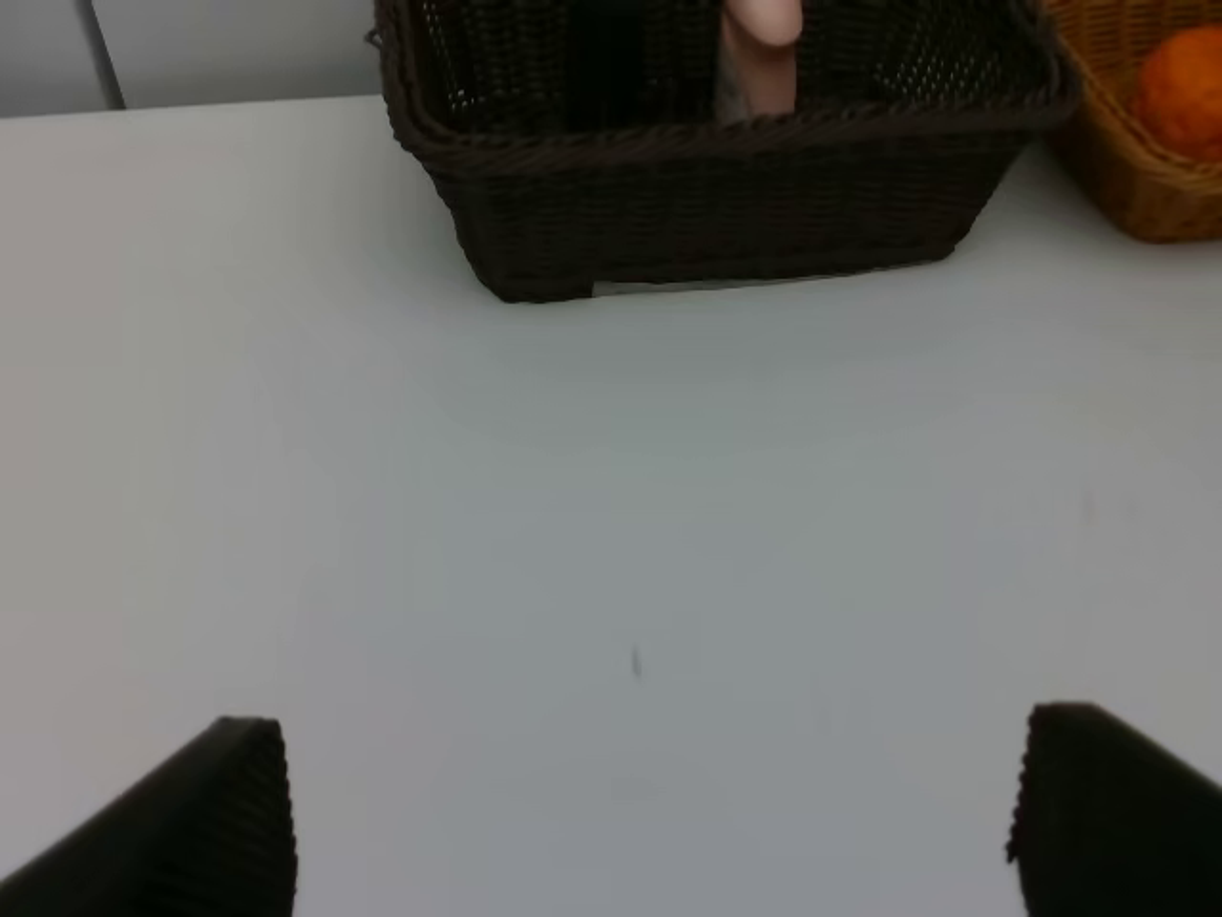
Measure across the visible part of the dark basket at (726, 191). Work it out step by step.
Physical size ≈ 26.2 cm
Edge pixels: (407, 151), (1020, 151)
Size in the image = 1020 - 407 = 613 px
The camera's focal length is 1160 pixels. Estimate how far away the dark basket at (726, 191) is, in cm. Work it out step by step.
Depth = focal length × physical size / size in the image = 1160 × 26.2 / 613 = 49.6 cm
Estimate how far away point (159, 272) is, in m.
0.55
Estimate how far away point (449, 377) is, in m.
0.52
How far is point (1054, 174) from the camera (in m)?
0.62
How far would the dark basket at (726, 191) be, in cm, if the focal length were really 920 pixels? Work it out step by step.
Depth = focal length × physical size / size in the image = 920 × 26.2 / 613 = 39.3 cm
